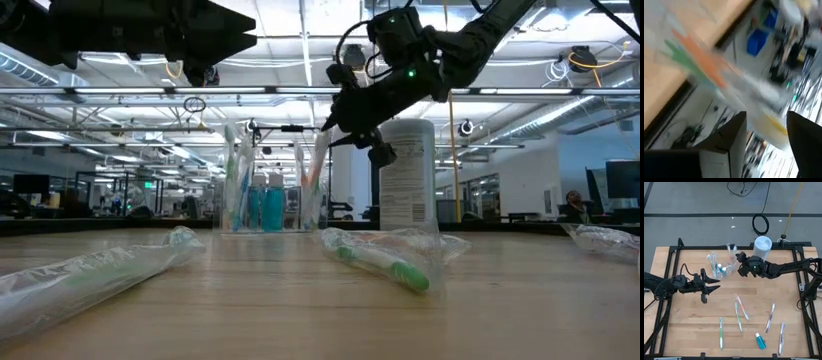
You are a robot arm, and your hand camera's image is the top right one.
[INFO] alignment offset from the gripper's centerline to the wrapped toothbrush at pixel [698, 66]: left 5.6 cm, then up 2.6 cm
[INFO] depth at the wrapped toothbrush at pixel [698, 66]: 13.7 cm
